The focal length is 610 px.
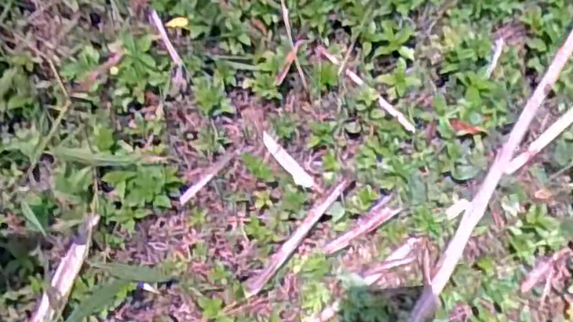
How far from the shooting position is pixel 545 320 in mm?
730

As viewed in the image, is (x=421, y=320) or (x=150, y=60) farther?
(x=150, y=60)

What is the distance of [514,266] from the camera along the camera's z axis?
71.0 centimetres

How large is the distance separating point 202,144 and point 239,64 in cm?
12.6

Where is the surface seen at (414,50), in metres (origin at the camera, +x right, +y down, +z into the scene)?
(0.178, -0.153, 0.849)

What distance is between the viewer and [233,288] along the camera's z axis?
742mm

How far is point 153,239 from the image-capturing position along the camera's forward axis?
2.539 feet

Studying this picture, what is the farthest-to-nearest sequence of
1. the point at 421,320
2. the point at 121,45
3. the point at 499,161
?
the point at 121,45, the point at 499,161, the point at 421,320

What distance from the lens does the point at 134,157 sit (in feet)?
2.477

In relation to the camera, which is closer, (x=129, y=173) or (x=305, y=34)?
(x=129, y=173)

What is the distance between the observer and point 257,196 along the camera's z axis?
74.7 centimetres

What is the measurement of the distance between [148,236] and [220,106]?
189 mm

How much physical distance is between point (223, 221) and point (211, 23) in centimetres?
25.1

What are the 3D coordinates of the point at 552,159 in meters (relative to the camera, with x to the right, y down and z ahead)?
(0.350, -0.003, 0.804)

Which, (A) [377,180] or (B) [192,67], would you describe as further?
(B) [192,67]

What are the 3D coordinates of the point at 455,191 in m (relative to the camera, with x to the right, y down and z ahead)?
(0.207, 0.037, 0.748)

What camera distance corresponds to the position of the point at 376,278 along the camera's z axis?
0.733 m

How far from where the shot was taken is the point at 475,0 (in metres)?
0.910

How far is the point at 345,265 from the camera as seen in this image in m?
0.731

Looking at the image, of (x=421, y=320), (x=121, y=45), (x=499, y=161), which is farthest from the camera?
(x=121, y=45)

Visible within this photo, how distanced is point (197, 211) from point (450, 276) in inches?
12.15

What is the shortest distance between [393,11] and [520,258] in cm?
35.8

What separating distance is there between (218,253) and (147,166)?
13.7 cm
